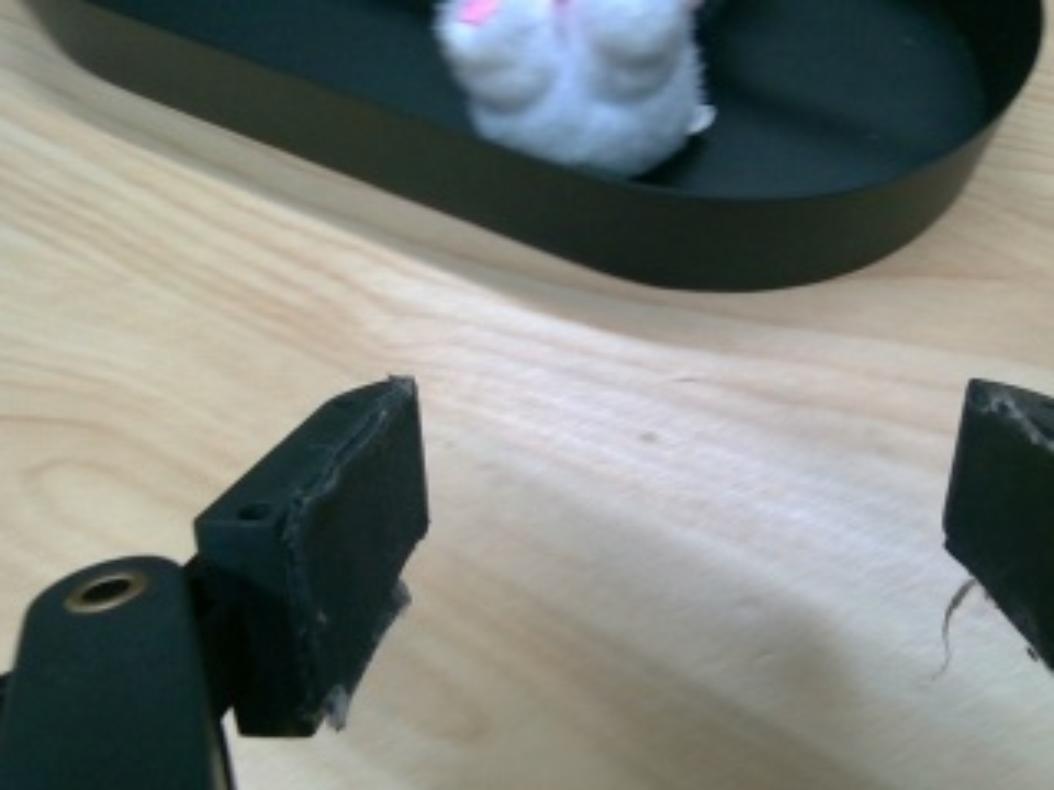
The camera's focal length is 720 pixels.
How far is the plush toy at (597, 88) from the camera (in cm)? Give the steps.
Actual span ≈ 5.3 cm
Edge pixels: (462, 88), (703, 88)
Apparent span = 703 - 462 = 241 px
Depth = focal length · actual span / apparent span = 720 · 5.3 / 241 = 15.8 cm
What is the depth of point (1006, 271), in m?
0.167
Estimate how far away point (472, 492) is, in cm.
14.0
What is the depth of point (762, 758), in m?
0.119
